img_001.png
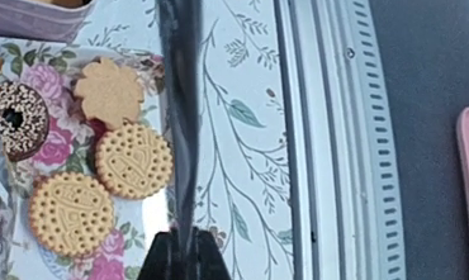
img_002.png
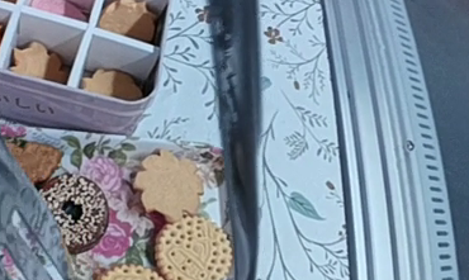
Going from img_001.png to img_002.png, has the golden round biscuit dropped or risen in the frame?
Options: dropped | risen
dropped
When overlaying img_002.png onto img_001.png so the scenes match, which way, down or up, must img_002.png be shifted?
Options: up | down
up
